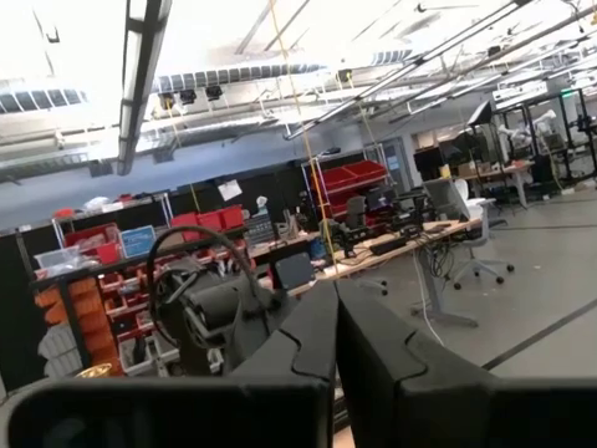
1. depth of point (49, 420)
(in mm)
approx. 34 mm
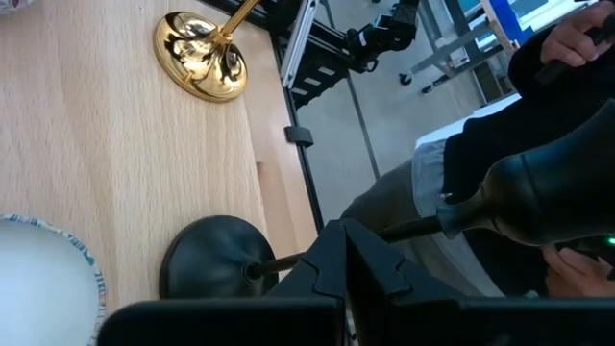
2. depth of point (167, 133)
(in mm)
approx. 177 mm
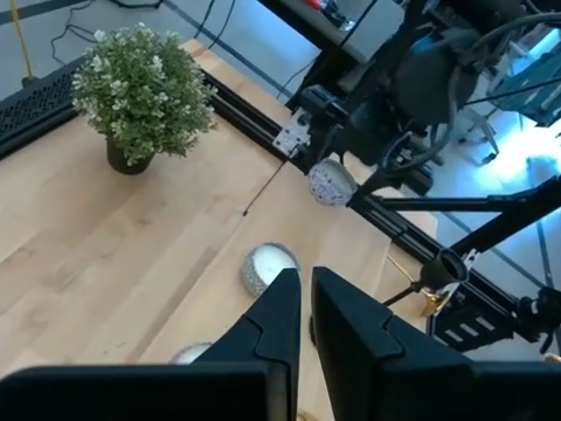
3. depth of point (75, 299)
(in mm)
approx. 451 mm
